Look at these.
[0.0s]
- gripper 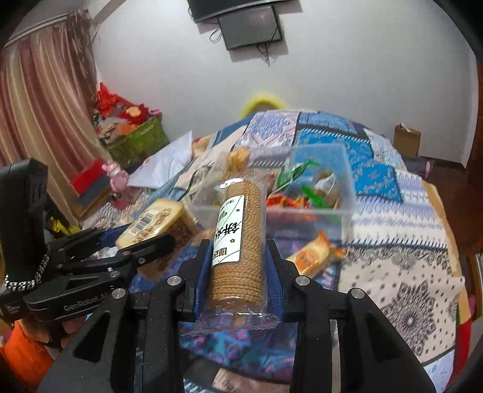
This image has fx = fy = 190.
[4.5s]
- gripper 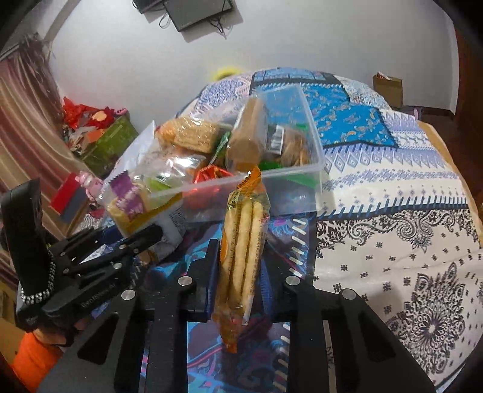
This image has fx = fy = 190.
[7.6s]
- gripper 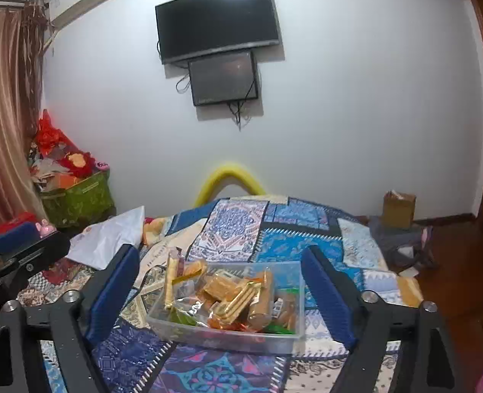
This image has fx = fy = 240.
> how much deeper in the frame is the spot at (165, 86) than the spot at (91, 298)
~128.4 cm
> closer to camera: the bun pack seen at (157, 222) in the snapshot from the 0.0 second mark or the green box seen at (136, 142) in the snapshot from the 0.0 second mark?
the bun pack
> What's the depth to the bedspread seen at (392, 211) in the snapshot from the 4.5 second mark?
~13.4 cm
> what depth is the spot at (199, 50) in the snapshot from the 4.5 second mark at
~95.1 cm
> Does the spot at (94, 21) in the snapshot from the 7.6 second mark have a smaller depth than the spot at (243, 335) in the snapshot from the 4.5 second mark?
no
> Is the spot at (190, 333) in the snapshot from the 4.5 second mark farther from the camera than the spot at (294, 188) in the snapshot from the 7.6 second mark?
no
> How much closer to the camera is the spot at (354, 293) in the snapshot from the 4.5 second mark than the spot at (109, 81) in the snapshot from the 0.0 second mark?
131.0 cm
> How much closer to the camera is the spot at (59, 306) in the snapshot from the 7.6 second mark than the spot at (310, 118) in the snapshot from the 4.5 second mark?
9.1 cm
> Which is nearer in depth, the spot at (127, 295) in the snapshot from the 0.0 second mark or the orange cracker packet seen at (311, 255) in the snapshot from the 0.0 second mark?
the spot at (127, 295) in the snapshot from the 0.0 second mark
